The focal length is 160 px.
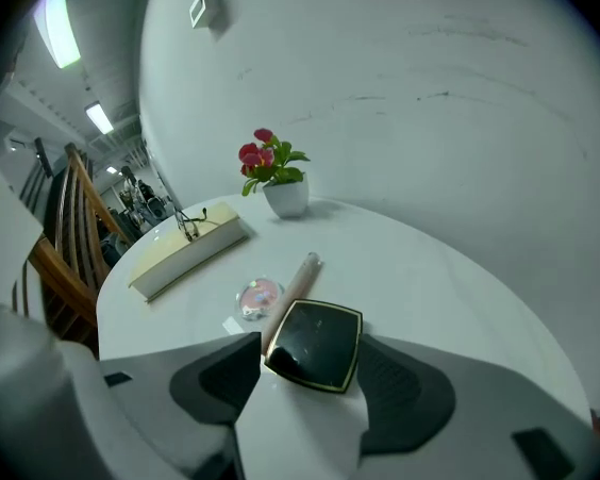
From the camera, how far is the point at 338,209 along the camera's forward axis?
301 mm

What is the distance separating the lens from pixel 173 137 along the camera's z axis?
0.875 m

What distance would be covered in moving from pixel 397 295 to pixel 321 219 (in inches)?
7.10

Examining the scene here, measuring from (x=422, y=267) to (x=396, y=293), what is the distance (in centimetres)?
5.2

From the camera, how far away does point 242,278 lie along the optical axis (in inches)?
8.24

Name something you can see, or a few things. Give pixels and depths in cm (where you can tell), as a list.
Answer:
- round pink pot [260,293]: 17.7 cm
- white table [462,297]
- pink tube [294,288]: 16.1 cm

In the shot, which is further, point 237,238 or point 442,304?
point 237,238

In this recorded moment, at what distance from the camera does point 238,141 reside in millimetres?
438

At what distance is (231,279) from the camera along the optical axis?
211 millimetres

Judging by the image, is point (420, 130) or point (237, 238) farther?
point (237, 238)

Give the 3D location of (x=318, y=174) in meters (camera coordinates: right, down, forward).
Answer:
(0.038, -0.137, 0.323)

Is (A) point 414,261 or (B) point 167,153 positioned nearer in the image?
(A) point 414,261

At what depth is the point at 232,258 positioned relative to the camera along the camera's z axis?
0.824 feet

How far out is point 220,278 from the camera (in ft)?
0.718

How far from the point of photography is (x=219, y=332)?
14.7 cm

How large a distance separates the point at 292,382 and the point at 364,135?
317 millimetres

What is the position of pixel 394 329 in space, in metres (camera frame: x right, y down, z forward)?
(0.082, 0.076, 0.114)

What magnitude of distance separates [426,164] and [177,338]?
393 mm
